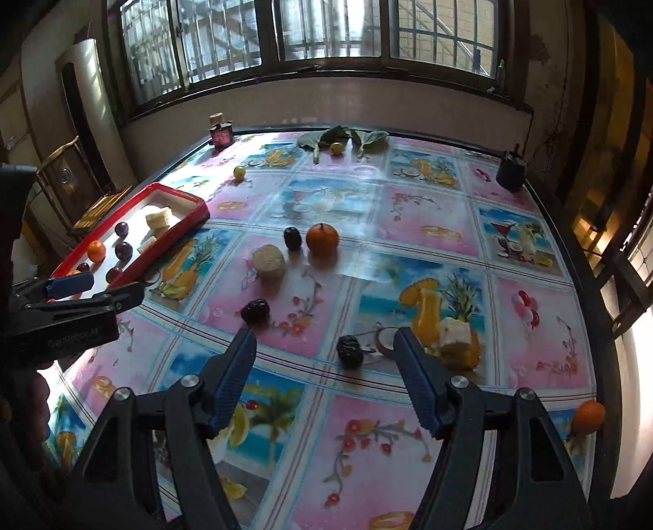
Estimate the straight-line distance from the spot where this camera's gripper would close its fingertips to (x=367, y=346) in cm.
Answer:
7.5

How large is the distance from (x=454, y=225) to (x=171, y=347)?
0.342 metres

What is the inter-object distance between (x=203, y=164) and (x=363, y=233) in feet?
1.337

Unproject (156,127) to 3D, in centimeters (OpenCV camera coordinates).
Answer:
(-113.8, -95.7, 122.1)

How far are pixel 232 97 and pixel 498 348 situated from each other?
1474mm

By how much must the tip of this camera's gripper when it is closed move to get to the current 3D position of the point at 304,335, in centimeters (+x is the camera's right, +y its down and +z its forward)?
(-1.7, 1.8, 7.2)

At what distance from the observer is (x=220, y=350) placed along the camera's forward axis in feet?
0.635

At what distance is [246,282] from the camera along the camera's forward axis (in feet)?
0.792

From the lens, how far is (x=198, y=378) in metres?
0.072

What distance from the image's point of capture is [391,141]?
1.508 ft

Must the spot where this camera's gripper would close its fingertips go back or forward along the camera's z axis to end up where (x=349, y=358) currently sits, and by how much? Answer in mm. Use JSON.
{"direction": "forward", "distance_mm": 41}

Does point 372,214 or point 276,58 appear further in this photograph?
point 276,58

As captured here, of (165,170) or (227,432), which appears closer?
(227,432)

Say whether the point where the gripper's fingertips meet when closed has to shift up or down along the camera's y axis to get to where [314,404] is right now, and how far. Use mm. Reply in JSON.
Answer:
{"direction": "down", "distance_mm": 62}

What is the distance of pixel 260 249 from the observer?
0.237 metres

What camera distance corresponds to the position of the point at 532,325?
18.0cm

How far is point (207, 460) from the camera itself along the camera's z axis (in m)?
0.045

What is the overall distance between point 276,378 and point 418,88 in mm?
1218

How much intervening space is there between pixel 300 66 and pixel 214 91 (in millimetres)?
502

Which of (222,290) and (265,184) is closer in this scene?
(222,290)

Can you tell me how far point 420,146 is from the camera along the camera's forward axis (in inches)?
17.35

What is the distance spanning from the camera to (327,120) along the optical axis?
1085 millimetres

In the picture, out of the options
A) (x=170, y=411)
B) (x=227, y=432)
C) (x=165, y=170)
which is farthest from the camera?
(x=165, y=170)

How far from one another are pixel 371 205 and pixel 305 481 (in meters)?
0.305

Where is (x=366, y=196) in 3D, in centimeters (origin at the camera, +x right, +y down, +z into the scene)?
(5.8, -9.8, 32.8)

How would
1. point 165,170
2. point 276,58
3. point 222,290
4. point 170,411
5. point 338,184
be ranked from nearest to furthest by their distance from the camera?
point 170,411 → point 222,290 → point 338,184 → point 165,170 → point 276,58

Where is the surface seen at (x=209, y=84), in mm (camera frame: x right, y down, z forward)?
(-697, -1133, 1112)
